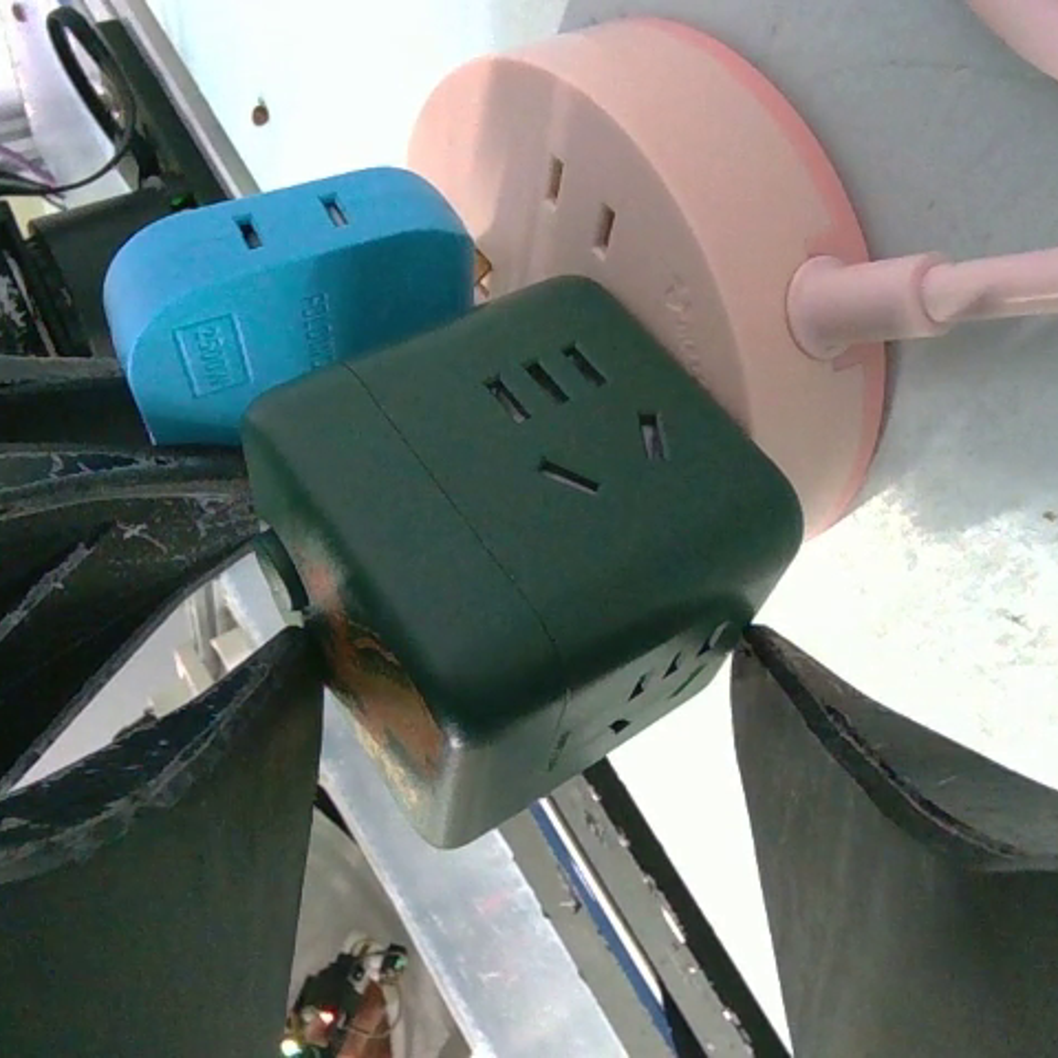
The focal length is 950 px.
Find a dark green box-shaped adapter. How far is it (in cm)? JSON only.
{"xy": [534, 519], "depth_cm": 11.5}
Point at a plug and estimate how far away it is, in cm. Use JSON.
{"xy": [267, 285], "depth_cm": 13.3}
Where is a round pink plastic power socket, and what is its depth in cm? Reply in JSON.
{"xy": [624, 164], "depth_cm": 12.9}
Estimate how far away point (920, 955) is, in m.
0.075
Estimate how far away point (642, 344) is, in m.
0.132
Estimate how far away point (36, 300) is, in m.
0.335
